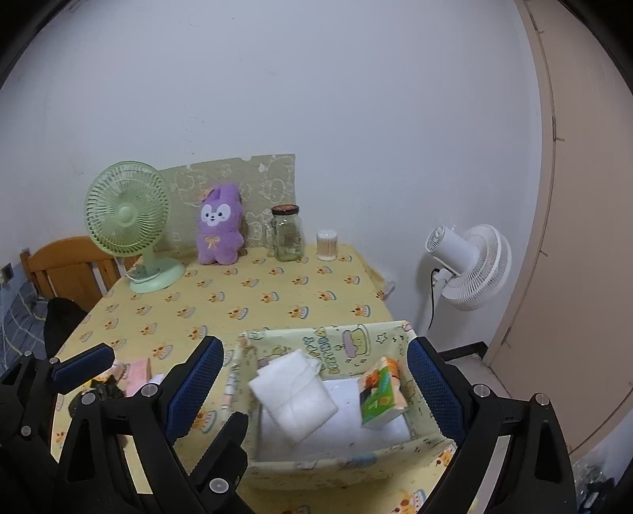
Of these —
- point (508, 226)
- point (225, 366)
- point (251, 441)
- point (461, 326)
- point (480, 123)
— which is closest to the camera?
point (251, 441)

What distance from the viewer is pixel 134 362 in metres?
0.314

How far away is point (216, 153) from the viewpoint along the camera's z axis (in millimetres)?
608

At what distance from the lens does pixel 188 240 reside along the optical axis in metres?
0.716

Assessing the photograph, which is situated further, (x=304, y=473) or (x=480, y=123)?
(x=480, y=123)

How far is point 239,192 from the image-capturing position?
0.652m

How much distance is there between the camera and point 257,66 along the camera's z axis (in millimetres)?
496

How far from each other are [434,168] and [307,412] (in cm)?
78.7

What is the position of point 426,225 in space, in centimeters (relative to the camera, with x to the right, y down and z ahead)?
(38.8, -16.5, 77.6)

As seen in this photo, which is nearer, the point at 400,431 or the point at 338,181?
the point at 400,431

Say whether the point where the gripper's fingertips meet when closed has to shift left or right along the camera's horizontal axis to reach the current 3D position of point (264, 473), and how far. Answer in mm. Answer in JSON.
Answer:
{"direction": "left", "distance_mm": 36}

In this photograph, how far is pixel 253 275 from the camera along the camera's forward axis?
58.9 cm

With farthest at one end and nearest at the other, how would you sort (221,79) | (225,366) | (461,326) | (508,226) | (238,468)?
(461,326), (508,226), (221,79), (225,366), (238,468)

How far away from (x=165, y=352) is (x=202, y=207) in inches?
16.93

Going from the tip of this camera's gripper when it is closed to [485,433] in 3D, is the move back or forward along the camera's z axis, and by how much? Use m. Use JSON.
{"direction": "back", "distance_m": 0.083}

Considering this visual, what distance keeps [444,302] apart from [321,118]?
2.818ft

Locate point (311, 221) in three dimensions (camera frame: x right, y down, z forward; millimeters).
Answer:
(-10, -156, 737)

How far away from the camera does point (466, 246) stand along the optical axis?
0.624 meters

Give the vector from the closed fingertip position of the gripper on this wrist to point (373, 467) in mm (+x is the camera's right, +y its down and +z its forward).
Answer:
(44, 112, 9)

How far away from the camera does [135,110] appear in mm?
484

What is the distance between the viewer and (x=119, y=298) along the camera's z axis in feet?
1.570

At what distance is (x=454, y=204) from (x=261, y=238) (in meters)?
0.681

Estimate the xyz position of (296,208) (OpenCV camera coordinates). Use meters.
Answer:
(-0.047, -0.163, 0.605)

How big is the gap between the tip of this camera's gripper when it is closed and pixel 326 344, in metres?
0.148

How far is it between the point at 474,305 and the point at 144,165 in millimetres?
919

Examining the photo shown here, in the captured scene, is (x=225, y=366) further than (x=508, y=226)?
No

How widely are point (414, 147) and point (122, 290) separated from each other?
96.0cm
